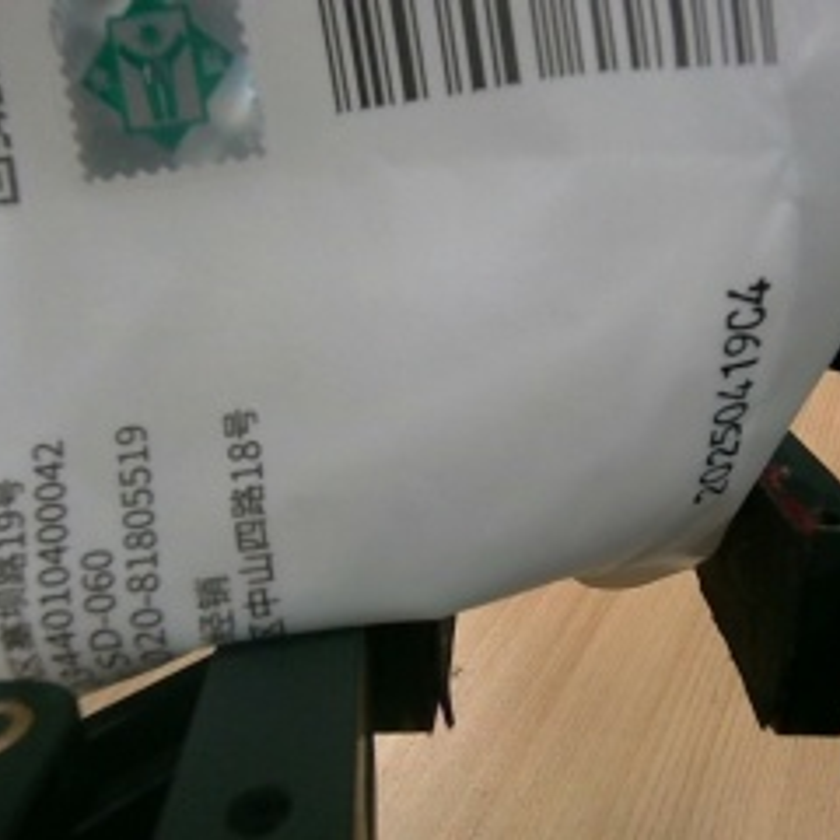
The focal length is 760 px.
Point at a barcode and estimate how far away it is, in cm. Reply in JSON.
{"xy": [407, 47], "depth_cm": 5.7}
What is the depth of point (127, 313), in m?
0.06
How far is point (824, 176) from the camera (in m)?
0.06
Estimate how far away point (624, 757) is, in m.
0.20
